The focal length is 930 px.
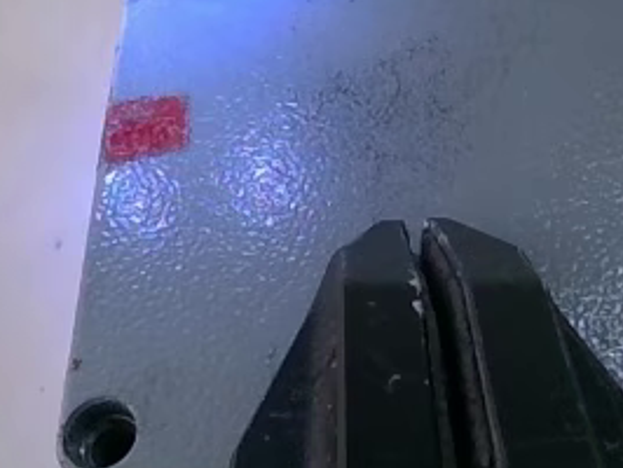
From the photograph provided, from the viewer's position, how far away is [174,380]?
0.10 m

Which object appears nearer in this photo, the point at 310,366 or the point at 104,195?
the point at 310,366

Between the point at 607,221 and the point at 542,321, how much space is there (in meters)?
0.03

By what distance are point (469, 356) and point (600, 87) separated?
0.05 m

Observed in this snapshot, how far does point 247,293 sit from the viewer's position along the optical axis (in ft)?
0.33

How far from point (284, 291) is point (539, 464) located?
0.04 m

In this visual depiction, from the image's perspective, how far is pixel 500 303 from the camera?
0.08m

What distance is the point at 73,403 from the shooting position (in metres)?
0.10

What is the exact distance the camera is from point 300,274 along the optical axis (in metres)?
0.10

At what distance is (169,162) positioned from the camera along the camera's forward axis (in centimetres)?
11.1

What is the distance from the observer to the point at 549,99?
0.367ft

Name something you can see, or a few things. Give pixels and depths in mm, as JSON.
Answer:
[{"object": "lid", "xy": [396, 169], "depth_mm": 109}]

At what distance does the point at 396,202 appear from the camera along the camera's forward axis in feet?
0.35

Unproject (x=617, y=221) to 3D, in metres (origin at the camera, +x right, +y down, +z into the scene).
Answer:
(0.034, -0.002, 0.103)

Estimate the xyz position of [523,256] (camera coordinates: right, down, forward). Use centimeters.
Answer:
(2.1, 0.2, 9.1)

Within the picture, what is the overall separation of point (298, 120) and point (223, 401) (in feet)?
0.12

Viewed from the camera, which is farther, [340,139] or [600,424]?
[340,139]

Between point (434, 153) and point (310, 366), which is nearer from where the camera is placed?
point (310, 366)
